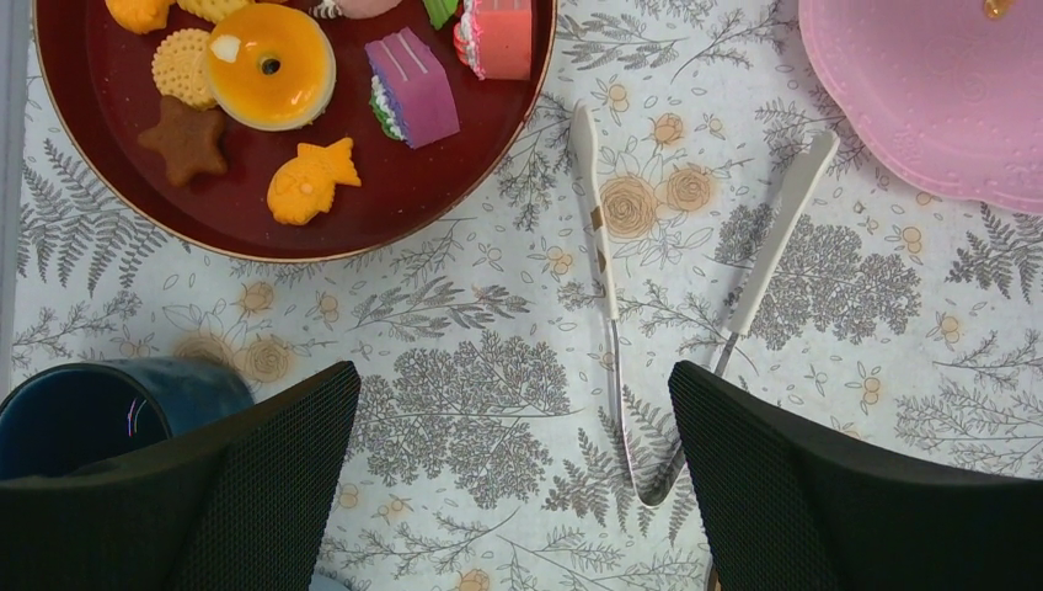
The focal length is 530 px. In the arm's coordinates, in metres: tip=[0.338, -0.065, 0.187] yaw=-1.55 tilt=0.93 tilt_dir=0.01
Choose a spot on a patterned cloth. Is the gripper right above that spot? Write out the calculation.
Patterned cloth: pixel (892, 347)
Going straight down, the gripper lands at: (517, 346)
Error right in the picture: about 0.231 m
Error up in the picture: about -0.001 m
Picture right, in the arm's axes = (cos(yaw), sin(yaw)) = (cos(-1.55), sin(-1.55)) = (0.021, -1.000)
Picture up, in the arm's axes = (-sin(yaw), cos(yaw)) = (1.000, 0.021)
Move = error right * picture right + error up * picture up = 0.231 * (0.021, -1.000) + (-0.001) * (1.000, 0.021) = (0.004, -0.231) m
New position = tip + move = (0.338, -0.065) + (0.004, -0.231) = (0.342, -0.296) m
Distance to move = sqrt(0.004^2 + (-0.231)^2) = 0.231 m
Lined up (within 0.02 m)? 0.231 >= 0.02, so no
